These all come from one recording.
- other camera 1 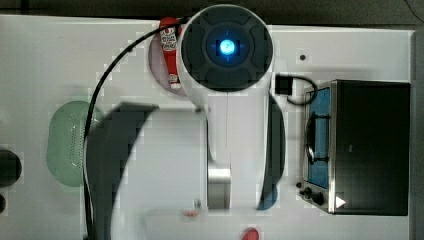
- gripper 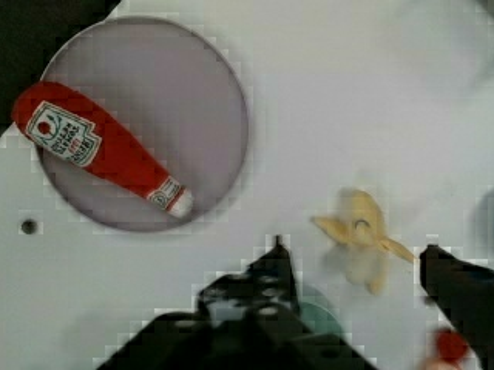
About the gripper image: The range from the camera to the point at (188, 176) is 22 inches.
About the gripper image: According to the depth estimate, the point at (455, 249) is 22 inches from the camera.
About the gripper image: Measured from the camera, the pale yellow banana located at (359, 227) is 22 inches away.
